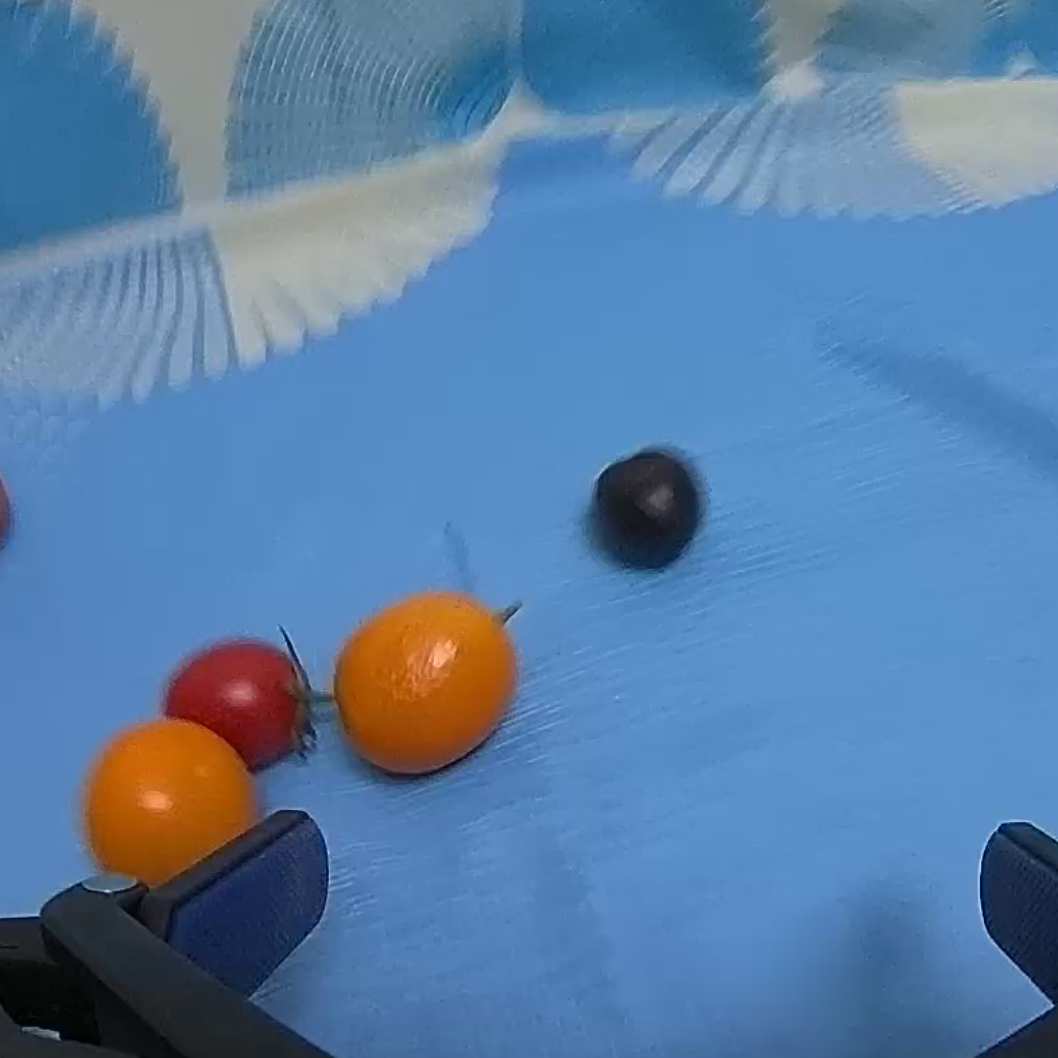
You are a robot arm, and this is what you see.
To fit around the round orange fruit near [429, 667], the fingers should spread 39 mm.
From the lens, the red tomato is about 204 mm away.
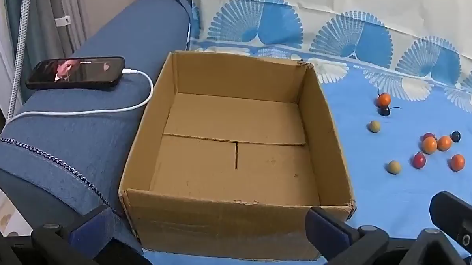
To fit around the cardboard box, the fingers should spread 289 mm.
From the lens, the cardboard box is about 521 mm away.
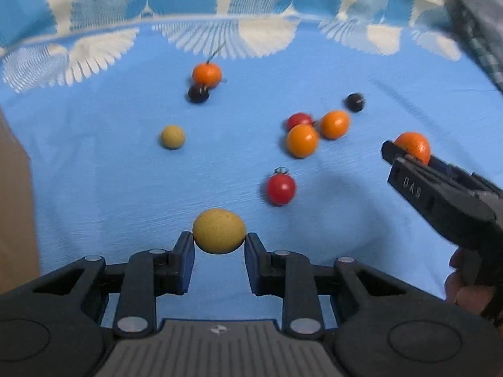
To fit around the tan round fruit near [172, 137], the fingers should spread 27 mm.
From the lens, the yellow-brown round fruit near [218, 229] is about 142 mm away.
